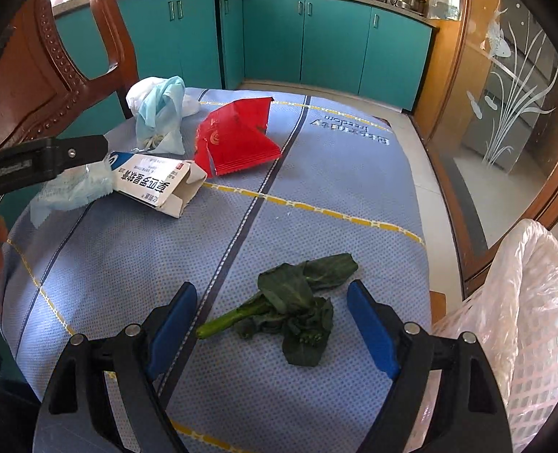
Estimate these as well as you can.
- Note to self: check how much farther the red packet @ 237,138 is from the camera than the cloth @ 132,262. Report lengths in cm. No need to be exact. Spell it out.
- Four centimetres
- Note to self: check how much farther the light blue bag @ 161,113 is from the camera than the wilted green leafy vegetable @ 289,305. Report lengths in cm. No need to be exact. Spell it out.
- Eight centimetres
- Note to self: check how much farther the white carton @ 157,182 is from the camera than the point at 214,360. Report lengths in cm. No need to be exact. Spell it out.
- Four centimetres
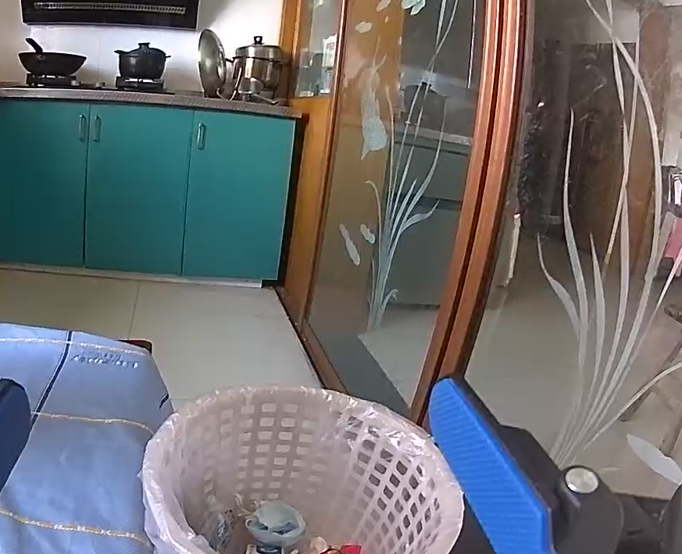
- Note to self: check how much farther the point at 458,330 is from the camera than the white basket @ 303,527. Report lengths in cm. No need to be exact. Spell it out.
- Thirty-two centimetres
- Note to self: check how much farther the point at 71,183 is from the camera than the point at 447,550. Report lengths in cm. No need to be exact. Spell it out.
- One hundred thirty-four centimetres
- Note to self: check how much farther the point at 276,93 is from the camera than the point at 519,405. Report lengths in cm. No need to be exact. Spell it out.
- One hundred fifty centimetres
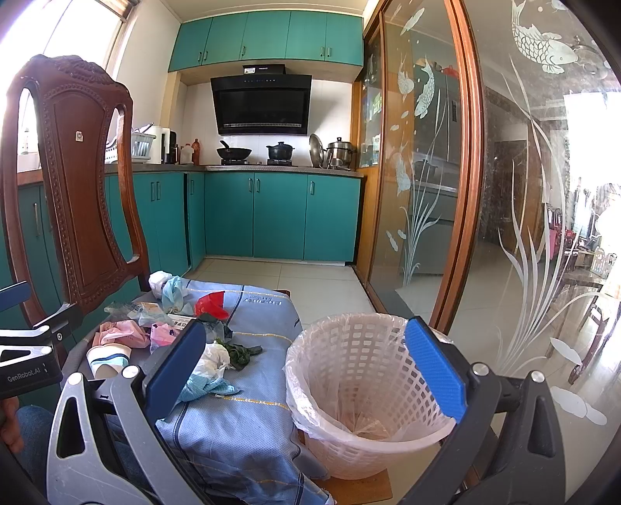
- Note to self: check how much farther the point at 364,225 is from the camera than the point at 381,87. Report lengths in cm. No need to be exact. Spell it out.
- Forty-seven centimetres
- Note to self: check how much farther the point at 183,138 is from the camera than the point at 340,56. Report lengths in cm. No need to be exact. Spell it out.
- Fifty-four centimetres
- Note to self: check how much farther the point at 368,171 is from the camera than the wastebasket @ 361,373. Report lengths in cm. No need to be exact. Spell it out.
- One hundred thirty-six centimetres
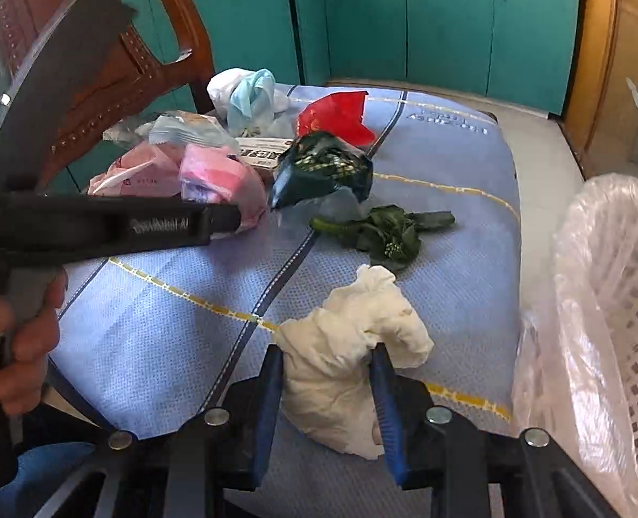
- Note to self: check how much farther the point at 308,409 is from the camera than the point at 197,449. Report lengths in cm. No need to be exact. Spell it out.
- Five centimetres
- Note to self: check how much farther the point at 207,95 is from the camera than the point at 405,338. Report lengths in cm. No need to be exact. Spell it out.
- Thirty centimetres
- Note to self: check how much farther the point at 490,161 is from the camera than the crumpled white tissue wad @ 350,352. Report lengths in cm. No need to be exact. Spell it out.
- Fifteen centimetres
